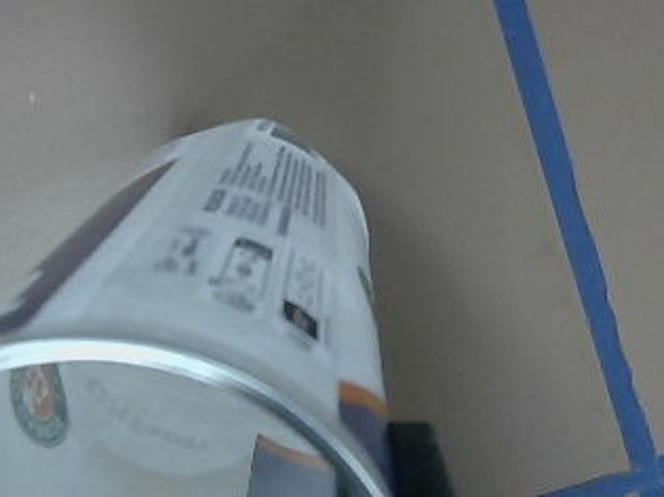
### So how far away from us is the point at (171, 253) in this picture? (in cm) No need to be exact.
18 cm.

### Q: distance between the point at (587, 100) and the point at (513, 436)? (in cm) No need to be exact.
12 cm.

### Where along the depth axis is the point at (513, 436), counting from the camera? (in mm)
352 mm.

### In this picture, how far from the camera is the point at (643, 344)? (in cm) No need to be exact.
34 cm.

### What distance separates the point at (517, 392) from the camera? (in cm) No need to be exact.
35 cm.

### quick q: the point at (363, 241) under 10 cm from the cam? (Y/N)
N.

